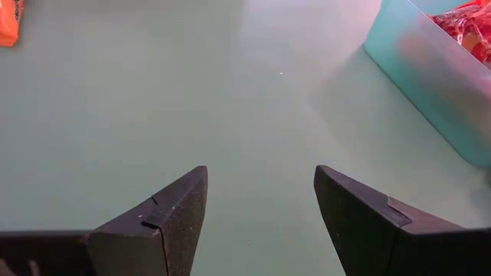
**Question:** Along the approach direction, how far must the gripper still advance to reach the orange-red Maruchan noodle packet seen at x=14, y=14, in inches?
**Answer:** 6.1 in

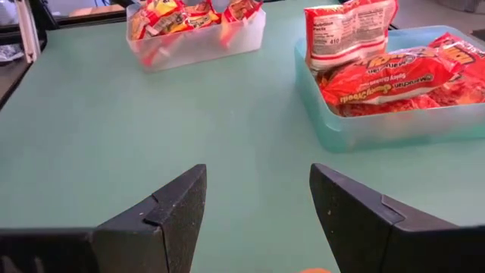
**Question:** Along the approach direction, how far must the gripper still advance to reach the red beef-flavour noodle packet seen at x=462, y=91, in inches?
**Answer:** 7.9 in

